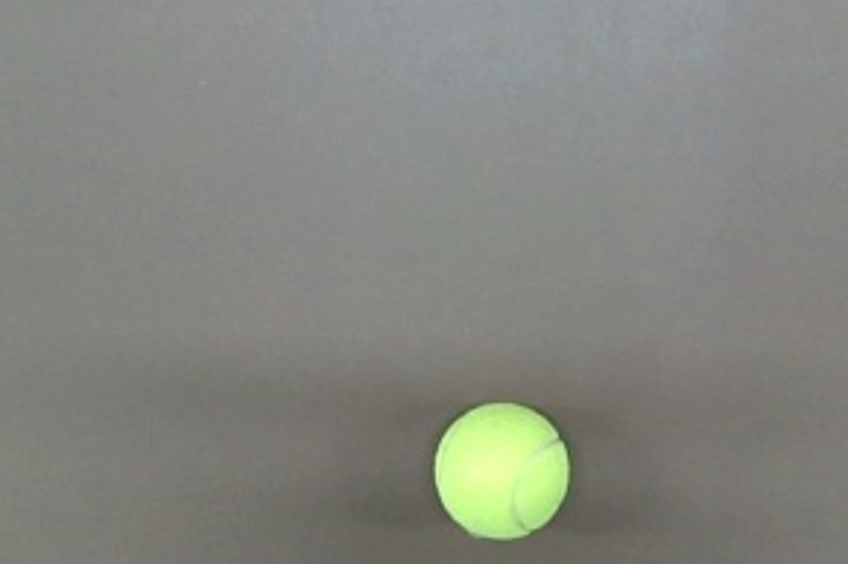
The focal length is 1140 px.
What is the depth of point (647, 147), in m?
0.580
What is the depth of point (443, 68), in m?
0.579
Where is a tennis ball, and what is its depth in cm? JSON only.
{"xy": [504, 469], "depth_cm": 52.5}
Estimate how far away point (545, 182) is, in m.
0.582
